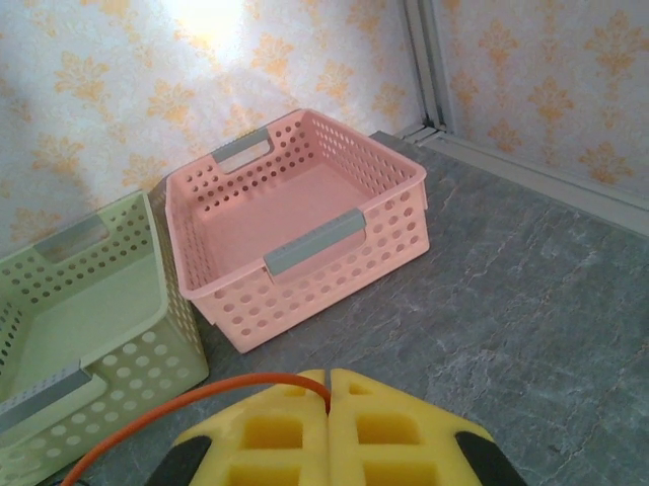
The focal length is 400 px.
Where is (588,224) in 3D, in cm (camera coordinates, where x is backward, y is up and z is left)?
(-32.4, 1.3, -21.5)

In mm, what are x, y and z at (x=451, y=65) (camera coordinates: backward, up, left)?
(-557, 247, -174)

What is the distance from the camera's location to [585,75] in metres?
0.39

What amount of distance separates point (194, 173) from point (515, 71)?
41.5cm

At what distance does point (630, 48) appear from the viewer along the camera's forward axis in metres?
0.34

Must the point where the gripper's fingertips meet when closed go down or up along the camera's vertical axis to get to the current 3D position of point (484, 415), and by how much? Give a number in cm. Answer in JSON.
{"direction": "down", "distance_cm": 7.0}

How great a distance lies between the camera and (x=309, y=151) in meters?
0.56

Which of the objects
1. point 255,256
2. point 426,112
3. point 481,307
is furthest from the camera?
point 426,112

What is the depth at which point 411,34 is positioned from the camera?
55.4cm

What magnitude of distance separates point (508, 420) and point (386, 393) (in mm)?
191

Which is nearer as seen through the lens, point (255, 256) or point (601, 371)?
point (601, 371)

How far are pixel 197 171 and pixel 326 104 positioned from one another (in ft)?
0.67

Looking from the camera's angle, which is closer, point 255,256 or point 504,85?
point 255,256

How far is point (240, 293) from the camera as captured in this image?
0.30 m

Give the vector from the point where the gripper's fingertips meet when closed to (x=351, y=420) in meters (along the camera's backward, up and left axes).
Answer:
(0.025, 0.004, -0.004)

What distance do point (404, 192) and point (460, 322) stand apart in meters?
0.10

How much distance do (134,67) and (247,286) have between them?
0.33 m

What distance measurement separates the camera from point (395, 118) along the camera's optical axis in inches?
24.49

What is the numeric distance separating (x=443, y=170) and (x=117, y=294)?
41.4 centimetres

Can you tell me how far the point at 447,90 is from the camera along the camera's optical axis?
588mm

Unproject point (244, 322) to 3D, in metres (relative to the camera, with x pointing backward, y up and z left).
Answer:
(-0.314, -0.066, 0.066)

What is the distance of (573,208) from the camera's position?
0.35m

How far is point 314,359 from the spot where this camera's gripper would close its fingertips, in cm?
22.2

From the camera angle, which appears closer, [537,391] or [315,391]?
[315,391]

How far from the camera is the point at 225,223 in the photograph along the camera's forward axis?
20.43 inches

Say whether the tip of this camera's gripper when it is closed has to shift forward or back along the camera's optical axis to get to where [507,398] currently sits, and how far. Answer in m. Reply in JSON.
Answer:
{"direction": "forward", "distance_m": 0.144}

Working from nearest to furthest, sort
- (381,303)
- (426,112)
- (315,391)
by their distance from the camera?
(315,391) < (381,303) < (426,112)
